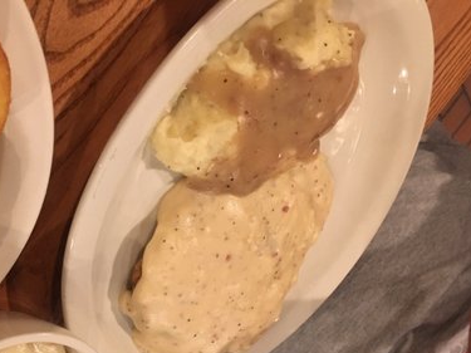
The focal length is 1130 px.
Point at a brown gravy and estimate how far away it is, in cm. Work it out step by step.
Pixel: (274, 111)
Edge pixels: (196, 187), (358, 29)
Size in the image = sqrt((358 - 196)^2 + (187 - 29)^2) = 226 px
Real size: about 12.0 cm
Distance = focal length * real size / size in the image = 1130 * 12.0 / 226 = 60.0 cm
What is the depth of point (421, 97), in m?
0.684
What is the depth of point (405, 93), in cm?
68.1
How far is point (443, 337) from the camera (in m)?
0.801
